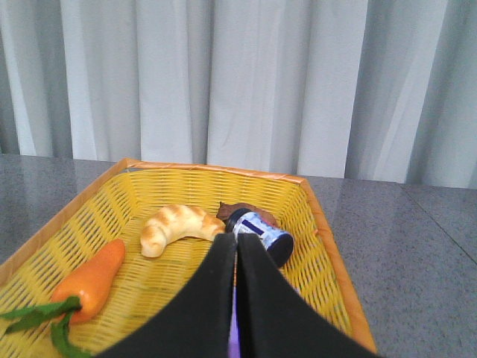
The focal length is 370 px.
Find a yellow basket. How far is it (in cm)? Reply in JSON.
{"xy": [112, 209], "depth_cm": 47.3}
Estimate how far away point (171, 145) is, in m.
0.712
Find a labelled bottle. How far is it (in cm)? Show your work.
Position in the image: (244, 220)
Opposite edges: (231, 214), (290, 254)
Apparent size = sqrt((290 - 231)**2 + (254 - 214)**2) = 71 px
Real size ~ 8.7 cm
Depth = focal length * real size / apparent size = 370 * 8.7 / 71 = 45.3 cm
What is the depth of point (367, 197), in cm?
65.7
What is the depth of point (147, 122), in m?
0.702
